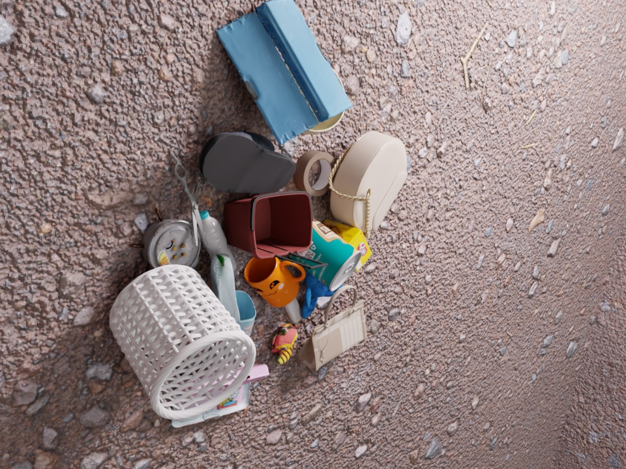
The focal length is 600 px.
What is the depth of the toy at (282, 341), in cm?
133.2
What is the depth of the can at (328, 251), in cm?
121.9
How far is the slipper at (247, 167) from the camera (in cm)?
108.9
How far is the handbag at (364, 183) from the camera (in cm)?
130.7
